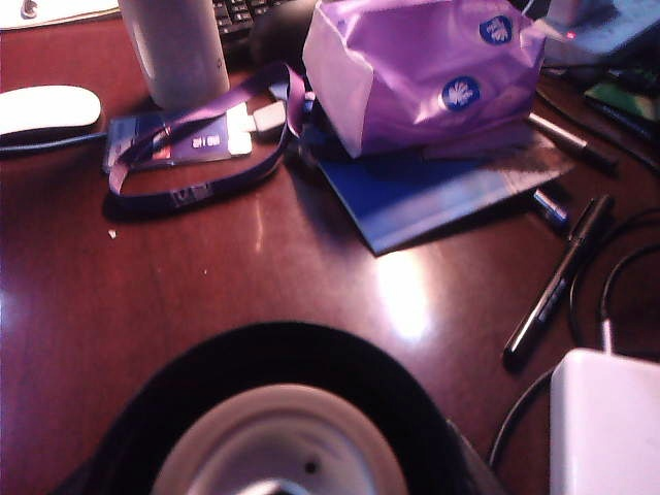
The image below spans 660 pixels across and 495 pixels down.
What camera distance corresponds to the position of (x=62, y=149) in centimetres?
35.7

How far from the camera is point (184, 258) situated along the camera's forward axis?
282mm

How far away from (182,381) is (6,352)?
21.1cm

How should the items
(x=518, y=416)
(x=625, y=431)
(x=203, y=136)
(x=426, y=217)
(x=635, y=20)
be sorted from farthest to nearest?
(x=635, y=20) → (x=203, y=136) → (x=426, y=217) → (x=518, y=416) → (x=625, y=431)

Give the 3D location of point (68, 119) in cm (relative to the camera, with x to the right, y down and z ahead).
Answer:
(-20.7, -9.8, 36.5)

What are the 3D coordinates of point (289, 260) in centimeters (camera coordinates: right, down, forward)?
(-2.8, 0.9, 27.9)

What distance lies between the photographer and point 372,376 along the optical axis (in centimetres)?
9.2

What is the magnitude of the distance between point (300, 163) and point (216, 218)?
75 millimetres

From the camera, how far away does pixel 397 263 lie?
0.276 m

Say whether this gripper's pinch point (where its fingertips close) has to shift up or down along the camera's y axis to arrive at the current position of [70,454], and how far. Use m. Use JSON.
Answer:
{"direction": "down", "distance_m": 0.055}

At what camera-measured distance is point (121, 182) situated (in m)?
0.322

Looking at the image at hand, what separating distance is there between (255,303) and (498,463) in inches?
5.58

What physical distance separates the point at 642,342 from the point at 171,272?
0.256 meters

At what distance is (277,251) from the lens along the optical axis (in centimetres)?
28.4

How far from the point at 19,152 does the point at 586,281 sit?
1.310 feet

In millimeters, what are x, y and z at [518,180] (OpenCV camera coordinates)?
(116, -42, 300)

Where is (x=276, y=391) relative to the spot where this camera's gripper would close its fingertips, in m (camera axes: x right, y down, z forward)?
(-0.003, -0.008, -0.002)

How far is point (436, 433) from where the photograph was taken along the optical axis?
85mm

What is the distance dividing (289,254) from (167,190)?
106 millimetres

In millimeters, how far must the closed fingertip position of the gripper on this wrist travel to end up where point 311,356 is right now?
16

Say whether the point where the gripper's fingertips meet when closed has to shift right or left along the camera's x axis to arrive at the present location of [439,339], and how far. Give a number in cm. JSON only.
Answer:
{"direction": "right", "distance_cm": 6.2}

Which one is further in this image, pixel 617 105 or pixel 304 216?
pixel 617 105

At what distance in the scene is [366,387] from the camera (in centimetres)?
9.3

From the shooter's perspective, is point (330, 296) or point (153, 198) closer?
point (330, 296)

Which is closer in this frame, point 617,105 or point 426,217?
point 426,217

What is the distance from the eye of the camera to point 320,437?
93 mm

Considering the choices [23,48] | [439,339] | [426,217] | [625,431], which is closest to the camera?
[625,431]
